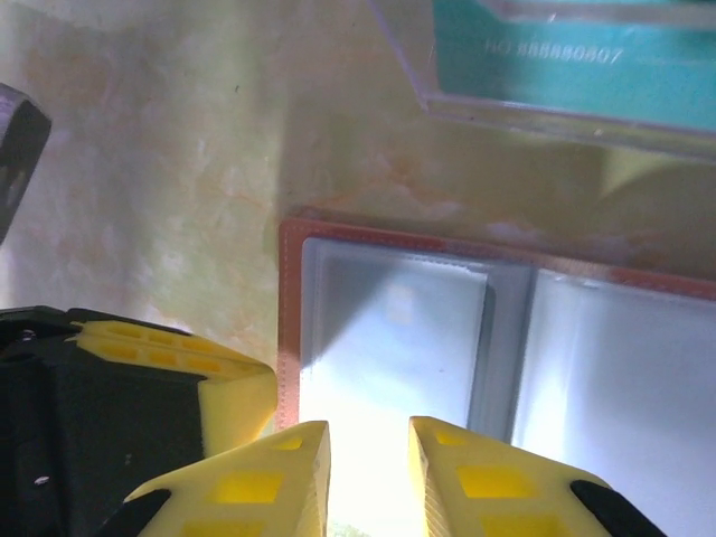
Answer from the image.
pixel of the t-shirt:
Not found
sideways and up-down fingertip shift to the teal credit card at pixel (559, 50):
Right 1.5 in / up 3.0 in
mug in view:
No
